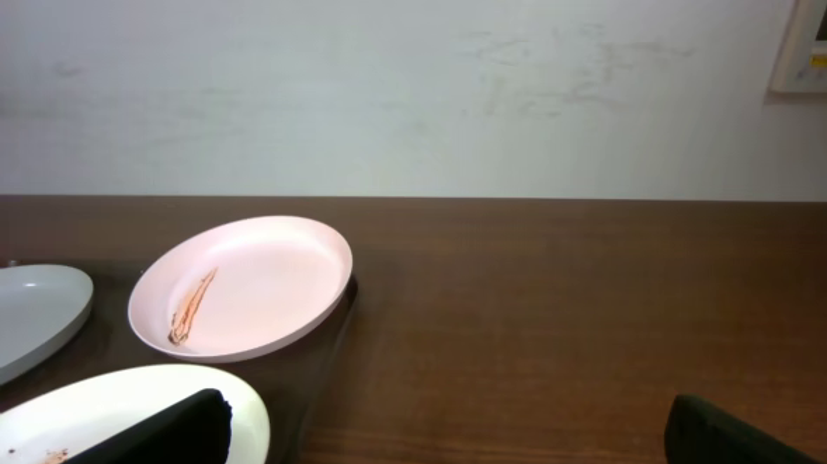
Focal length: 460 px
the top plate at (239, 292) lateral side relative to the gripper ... Left
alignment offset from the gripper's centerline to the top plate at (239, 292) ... Left: 19.2 cm, then down: 14.0 cm
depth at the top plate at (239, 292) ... 41.8 cm
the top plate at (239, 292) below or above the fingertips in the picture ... Above
